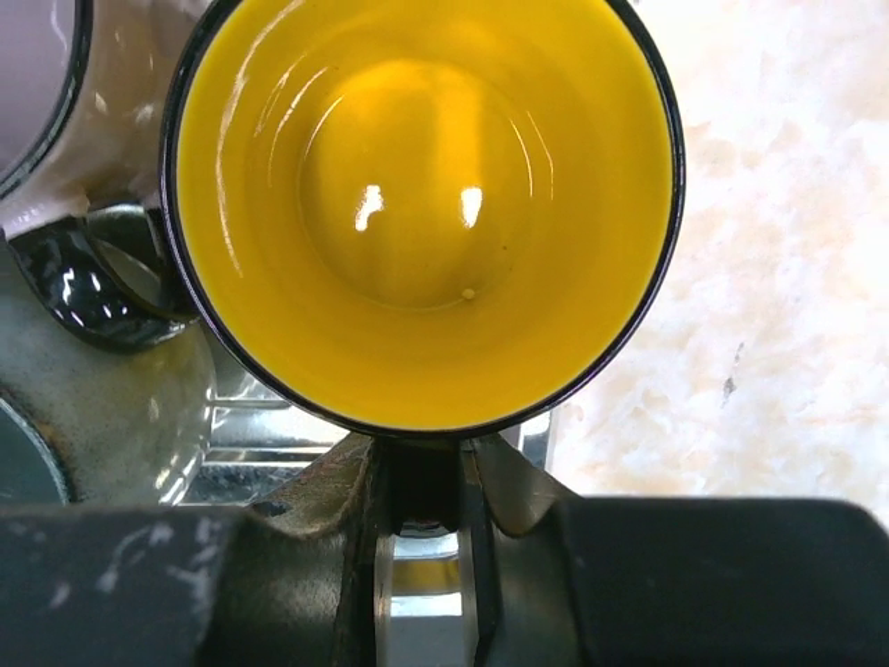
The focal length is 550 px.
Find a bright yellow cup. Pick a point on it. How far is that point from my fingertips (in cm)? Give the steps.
Where the fingertips would meet: pixel (430, 412), depth ≈ 14.9 cm
Bright yellow cup: pixel (424, 195), depth ≈ 13.4 cm
Ahead = object depth - fingertip depth = 13.4 - 14.9 = -1.5 cm
Right of the fingertips ≈ -0.1 cm
Down from the fingertips ≈ -5.5 cm
Distance = sqrt(ahead^2 + right^2 + down^2) = sqrt((-1.5)^2 + (-0.1)^2 + (-5.5)^2) = 5.7 cm
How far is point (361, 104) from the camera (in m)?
0.125
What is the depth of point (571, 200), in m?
0.120
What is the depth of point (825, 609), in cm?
3.1
